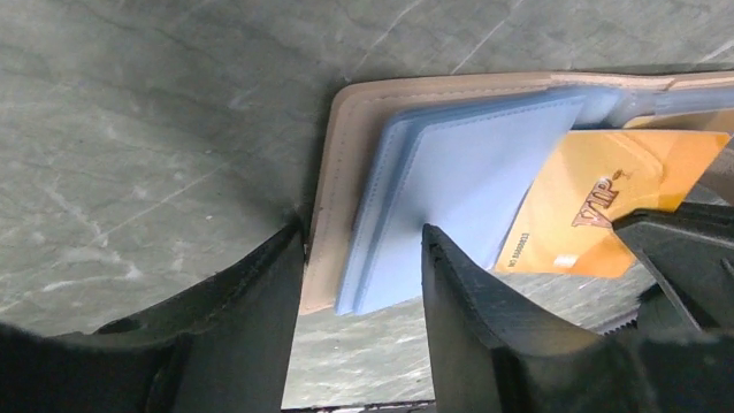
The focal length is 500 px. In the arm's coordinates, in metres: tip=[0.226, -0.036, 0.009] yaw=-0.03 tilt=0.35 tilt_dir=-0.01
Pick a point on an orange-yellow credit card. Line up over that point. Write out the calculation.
Orange-yellow credit card: pixel (596, 199)
Going straight down, the gripper lands at: (360, 232)
Error right in the picture ≈ 0.083 m
Error up in the picture ≈ -0.012 m (measured in the arm's xy plane; from this camera angle, the point appears above the landing spot)
Picture right, in the arm's axes = (cos(yaw), sin(yaw)) = (cos(-0.03), sin(-0.03)) = (1.000, -0.030)
Picture up, in the arm's axes = (-sin(yaw), cos(yaw)) = (0.030, 1.000)
Move = error right × picture right + error up × picture up = 0.083 × (1.000, -0.030) + (-0.012) × (0.030, 1.000) = (0.083, -0.014) m
Target = tip + move = (0.226, -0.036) + (0.083, -0.014) = (0.309, -0.050) m
Distance to move = √(0.083² + (-0.014)²) = 0.084 m
Lined up before the move (within 0.02 m)? 0.084 ≥ 0.02, so no
